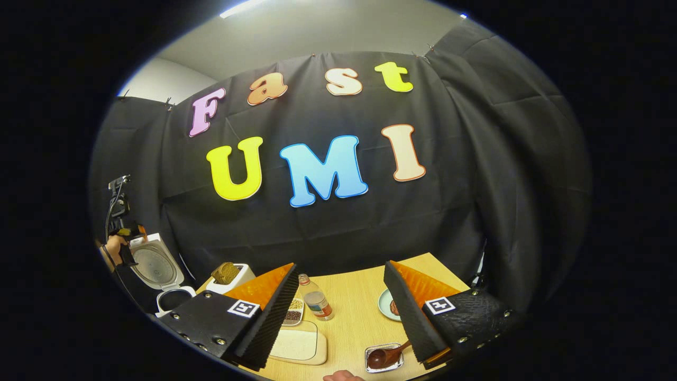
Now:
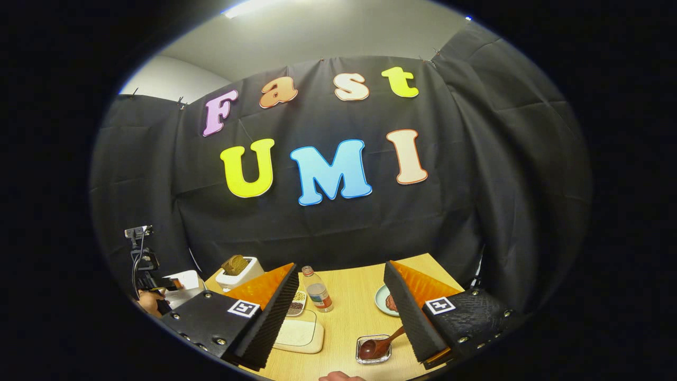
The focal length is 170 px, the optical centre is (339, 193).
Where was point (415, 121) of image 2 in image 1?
[410, 116]
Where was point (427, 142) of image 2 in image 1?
[424, 137]
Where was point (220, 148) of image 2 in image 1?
[206, 148]
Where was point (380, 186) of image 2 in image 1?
[376, 183]
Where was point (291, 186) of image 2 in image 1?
[282, 187]
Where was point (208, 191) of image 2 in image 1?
[196, 194]
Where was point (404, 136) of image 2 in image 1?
[400, 132]
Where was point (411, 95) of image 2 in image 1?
[405, 90]
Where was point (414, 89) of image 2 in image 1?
[409, 83]
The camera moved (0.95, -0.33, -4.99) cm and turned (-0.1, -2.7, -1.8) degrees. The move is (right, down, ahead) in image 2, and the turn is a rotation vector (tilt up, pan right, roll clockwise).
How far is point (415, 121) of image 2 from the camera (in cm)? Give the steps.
In image 1: (410, 116)
Lens distortion: too large to triangulate
Depth by eye ≈ 75.8 cm
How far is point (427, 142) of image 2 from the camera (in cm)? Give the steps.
In image 1: (424, 137)
Lens distortion: too large to triangulate
Depth by eye ≈ 75.6 cm
